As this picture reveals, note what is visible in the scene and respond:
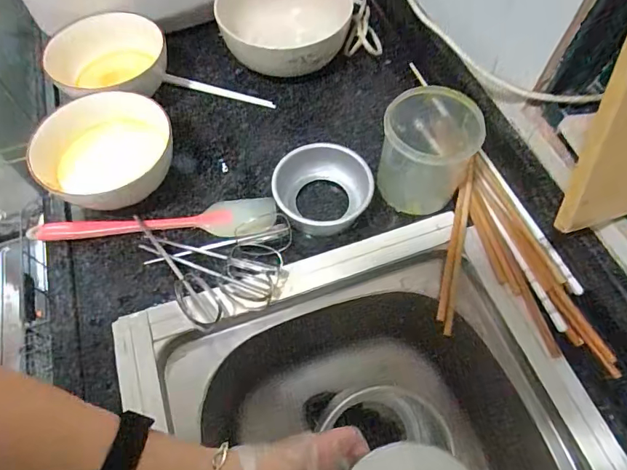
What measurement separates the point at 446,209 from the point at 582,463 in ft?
0.92

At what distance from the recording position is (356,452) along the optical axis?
1.216ft

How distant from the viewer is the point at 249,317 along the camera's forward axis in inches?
18.61

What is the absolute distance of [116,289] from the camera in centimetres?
48.0

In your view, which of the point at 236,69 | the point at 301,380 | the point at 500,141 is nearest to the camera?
the point at 500,141

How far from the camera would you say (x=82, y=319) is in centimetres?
46.5

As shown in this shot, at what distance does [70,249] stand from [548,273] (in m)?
0.53

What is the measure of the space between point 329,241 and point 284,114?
0.697 ft

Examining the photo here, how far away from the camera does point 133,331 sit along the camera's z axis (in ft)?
1.47

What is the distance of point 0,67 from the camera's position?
3.090 ft

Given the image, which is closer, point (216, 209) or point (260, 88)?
point (216, 209)

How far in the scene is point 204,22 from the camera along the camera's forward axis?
680 mm

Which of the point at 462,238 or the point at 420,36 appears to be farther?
the point at 420,36

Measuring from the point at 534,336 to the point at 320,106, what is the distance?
0.40m

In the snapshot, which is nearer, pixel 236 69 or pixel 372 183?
pixel 372 183

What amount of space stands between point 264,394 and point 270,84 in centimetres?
42.4

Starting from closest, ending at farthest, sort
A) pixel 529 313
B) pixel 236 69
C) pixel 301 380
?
1. pixel 529 313
2. pixel 301 380
3. pixel 236 69

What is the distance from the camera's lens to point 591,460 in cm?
40.0

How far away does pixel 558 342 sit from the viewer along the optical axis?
441mm

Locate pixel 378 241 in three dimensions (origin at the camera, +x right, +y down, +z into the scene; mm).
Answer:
(75, 8, 504)

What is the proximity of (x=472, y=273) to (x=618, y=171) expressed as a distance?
0.600 ft

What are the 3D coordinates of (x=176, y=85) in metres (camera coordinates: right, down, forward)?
(-0.197, -0.215, 0.631)

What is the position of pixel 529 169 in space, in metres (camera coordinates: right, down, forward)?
(0.243, -0.073, 0.495)
